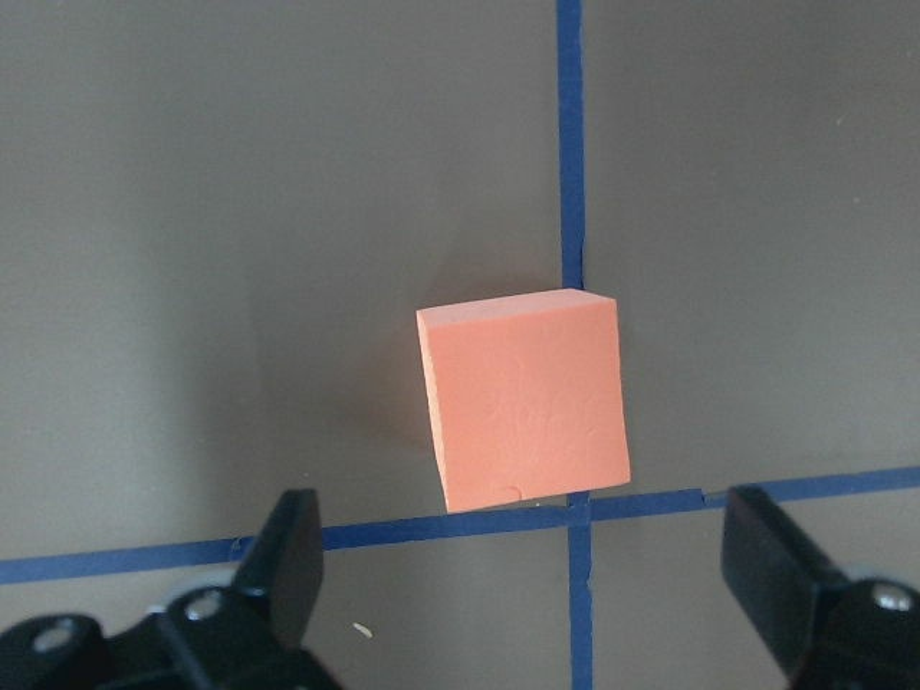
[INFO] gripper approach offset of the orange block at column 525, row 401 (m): 0.06
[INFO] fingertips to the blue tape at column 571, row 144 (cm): 16
